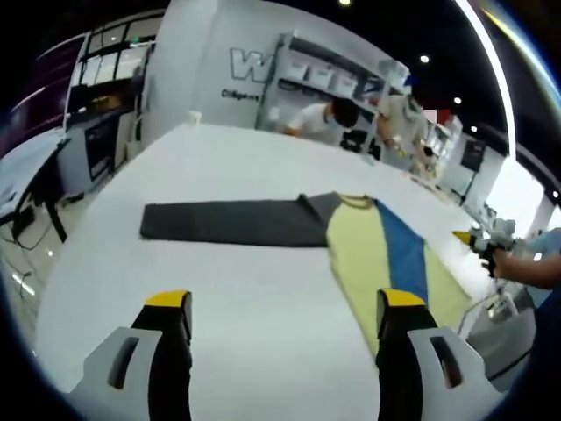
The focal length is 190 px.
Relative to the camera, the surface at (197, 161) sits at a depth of 18 in.
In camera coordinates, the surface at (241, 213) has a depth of 13 in.
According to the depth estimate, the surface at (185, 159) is 18 in from the camera.
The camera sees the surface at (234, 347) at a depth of 6 in.
